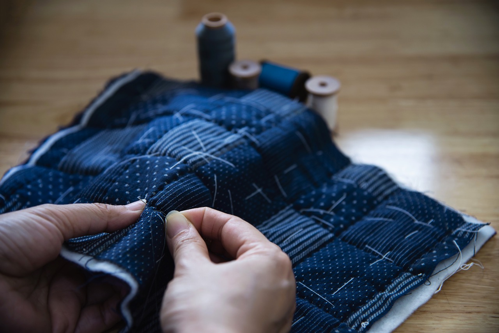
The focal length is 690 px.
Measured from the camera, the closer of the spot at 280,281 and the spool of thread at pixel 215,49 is the spot at 280,281.
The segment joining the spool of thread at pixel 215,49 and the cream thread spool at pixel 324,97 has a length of 0.114 metres.
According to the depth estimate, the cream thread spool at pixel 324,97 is 0.621 metres from the camera.
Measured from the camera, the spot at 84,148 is 0.599 metres away.
